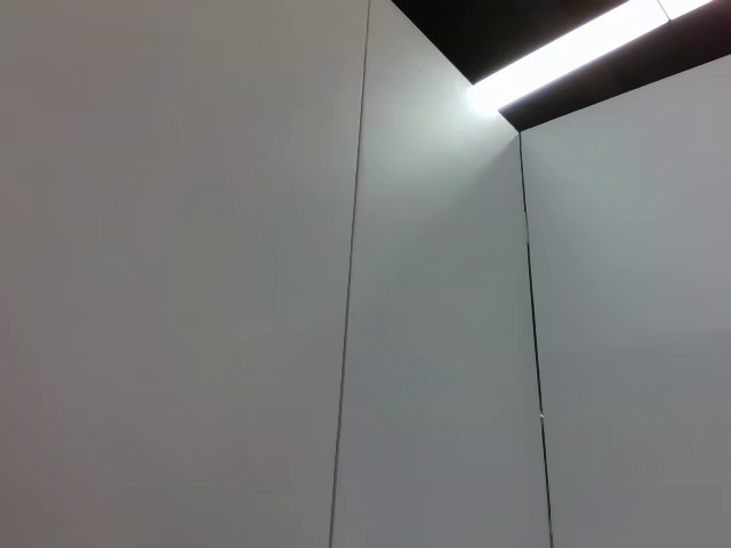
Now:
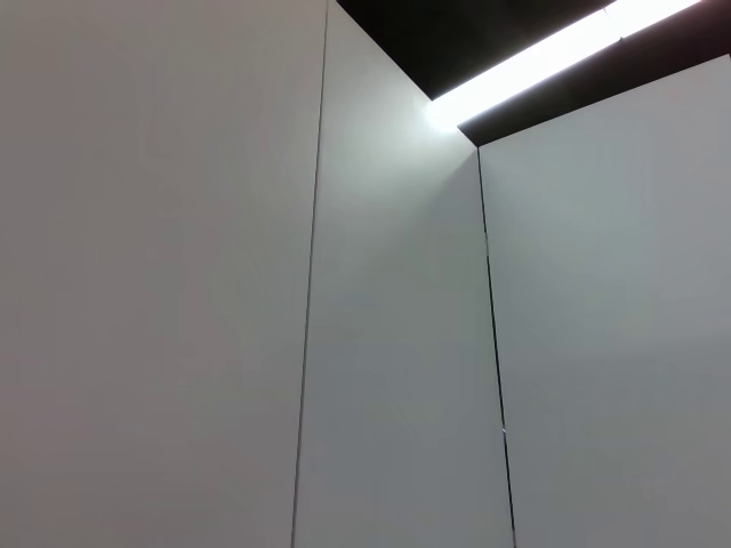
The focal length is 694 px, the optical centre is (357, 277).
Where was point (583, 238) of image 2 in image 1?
[625, 224]
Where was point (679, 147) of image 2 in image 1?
[726, 133]
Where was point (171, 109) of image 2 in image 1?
[218, 96]
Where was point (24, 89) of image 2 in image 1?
[79, 78]
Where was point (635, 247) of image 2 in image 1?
[679, 234]
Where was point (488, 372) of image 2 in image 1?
[526, 358]
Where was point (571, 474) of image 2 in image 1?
[609, 461]
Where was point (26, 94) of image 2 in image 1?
[82, 82]
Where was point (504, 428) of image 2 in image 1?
[541, 414]
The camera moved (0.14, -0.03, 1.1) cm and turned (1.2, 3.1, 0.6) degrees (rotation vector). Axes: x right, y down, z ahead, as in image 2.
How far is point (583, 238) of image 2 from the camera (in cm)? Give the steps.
In image 1: (625, 224)
Lens distortion: small
With the camera's turn undone = (625, 224) rotated by (-1.2, -3.1, -0.6) degrees = (582, 237)
Shift in x = 582 - 583 = -1 px, too small to triangulate
Depth: about 94.6 cm
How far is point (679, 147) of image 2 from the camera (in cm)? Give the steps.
In image 1: (726, 133)
Lens distortion: small
With the camera's turn undone = (726, 133) rotated by (-1.2, -3.1, -0.6) degrees = (676, 148)
Shift in x = 676 - 679 = -3 px, too small to triangulate
Depth: about 89.7 cm
